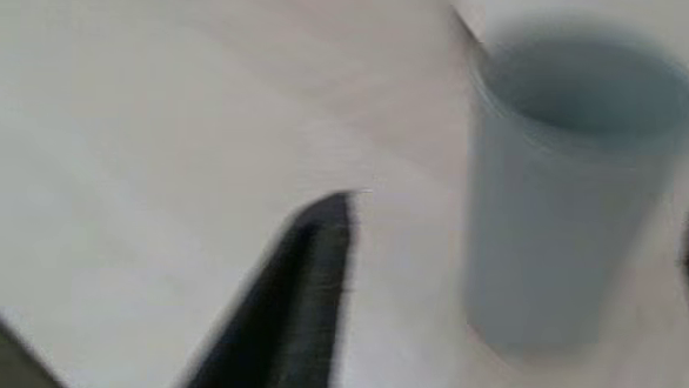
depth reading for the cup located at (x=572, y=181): 24.7 cm
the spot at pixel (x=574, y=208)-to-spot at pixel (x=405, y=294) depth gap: 9.4 cm
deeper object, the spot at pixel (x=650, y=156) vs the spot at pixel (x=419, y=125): the spot at pixel (x=419, y=125)
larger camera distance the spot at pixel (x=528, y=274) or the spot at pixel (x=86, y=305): the spot at pixel (x=86, y=305)
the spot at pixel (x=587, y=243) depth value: 26.7 cm
